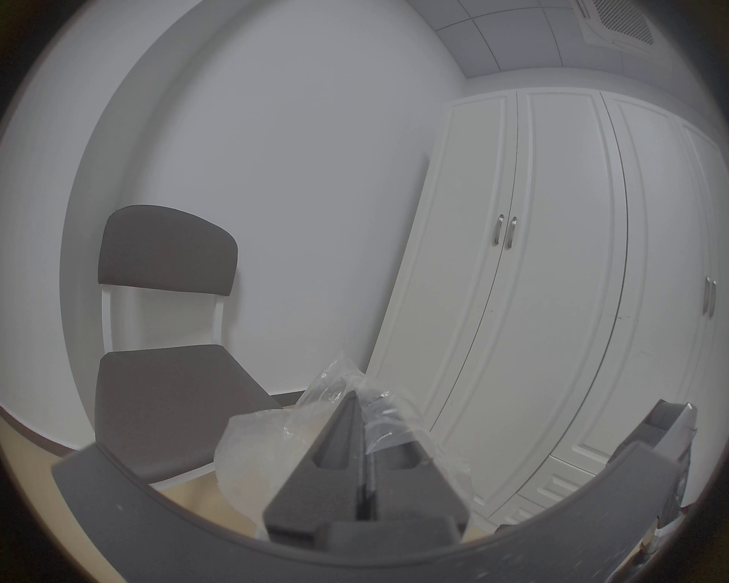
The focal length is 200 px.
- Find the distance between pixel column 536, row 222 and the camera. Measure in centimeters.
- 47.8 cm, roughly.
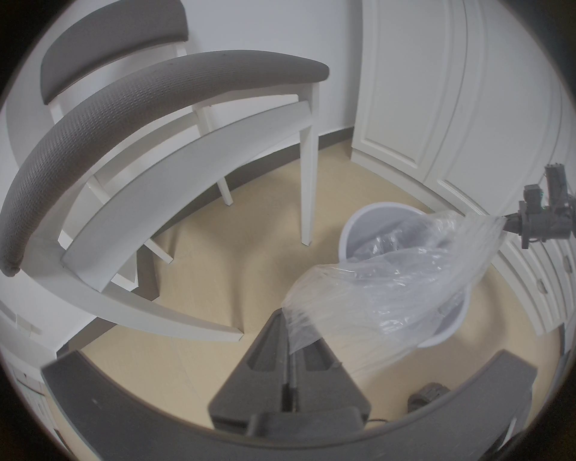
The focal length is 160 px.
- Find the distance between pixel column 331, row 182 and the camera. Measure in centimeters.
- 68.0 cm, roughly.
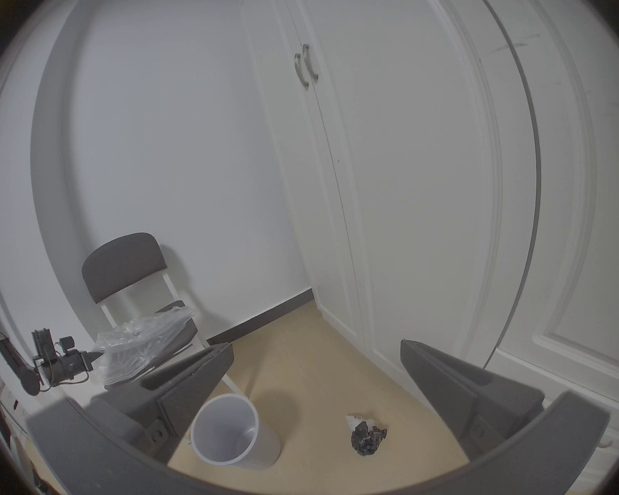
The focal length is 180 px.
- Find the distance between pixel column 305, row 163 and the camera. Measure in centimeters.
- 54.4 cm, roughly.
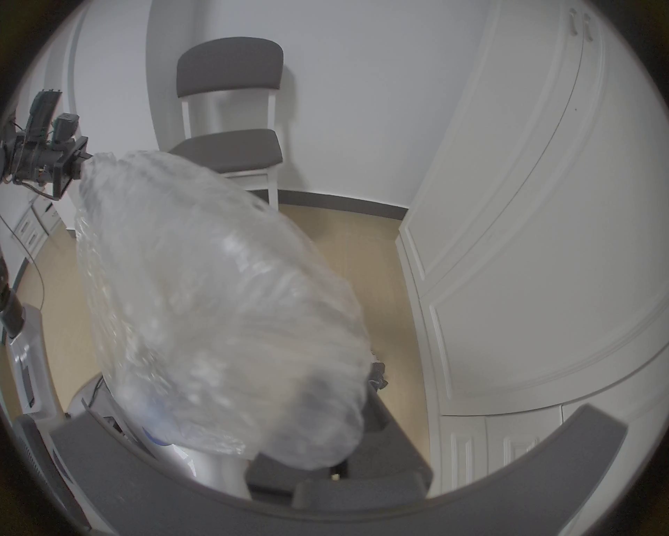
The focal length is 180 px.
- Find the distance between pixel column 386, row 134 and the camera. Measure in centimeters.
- 68.0 cm, roughly.
